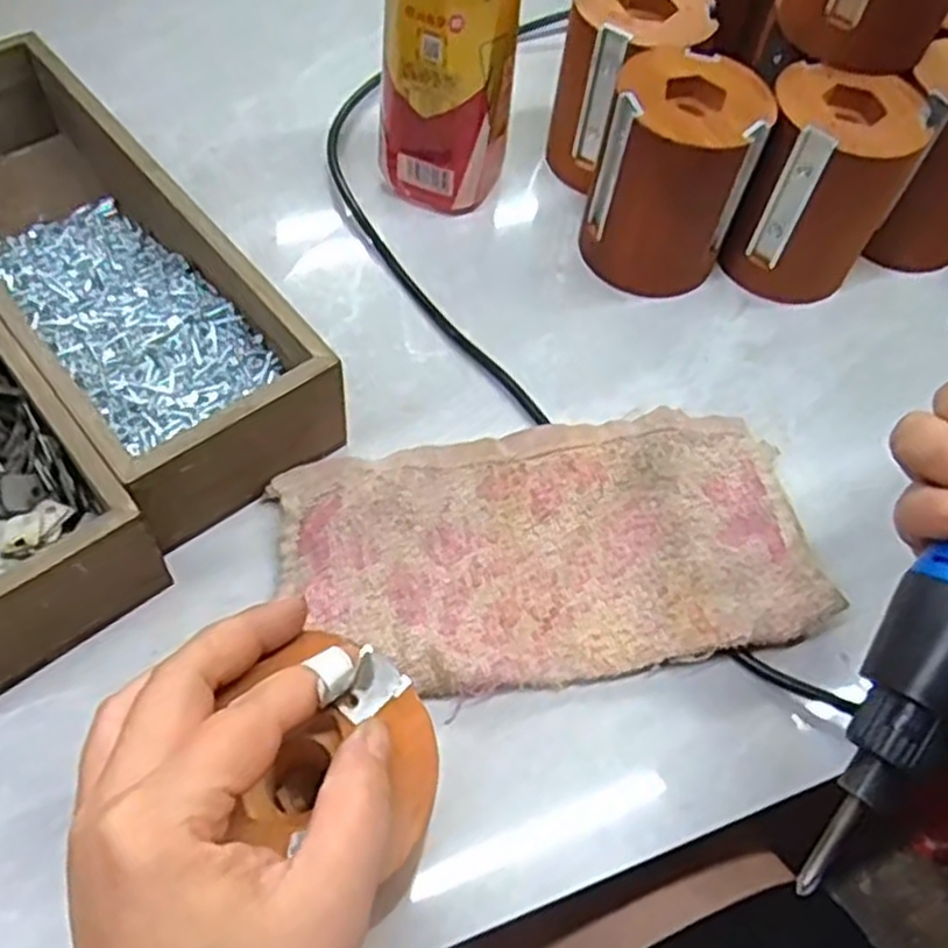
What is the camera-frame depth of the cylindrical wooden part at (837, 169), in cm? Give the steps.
Edge pixels: (865, 75), (789, 304)
Physical size parallel to the image plane ≈ 13.0 cm
Size in the image = √((865 − 789)² + (304 − 75)²) = 241 px
Focal length ≈ 860 px
Depth = focal length × physical size ÷ size in the image = 860 × 13.0 ÷ 241 = 46.4 cm
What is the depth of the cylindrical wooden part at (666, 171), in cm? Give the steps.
Edge pixels: (707, 55), (647, 297)
Physical size parallel to the image plane ≈ 13.1 cm
Size in the image = √((707 − 647)² + (297 − 55)²) = 249 px
Depth = focal length × physical size ÷ size in the image = 860 × 13.1 ÷ 249 = 45.2 cm
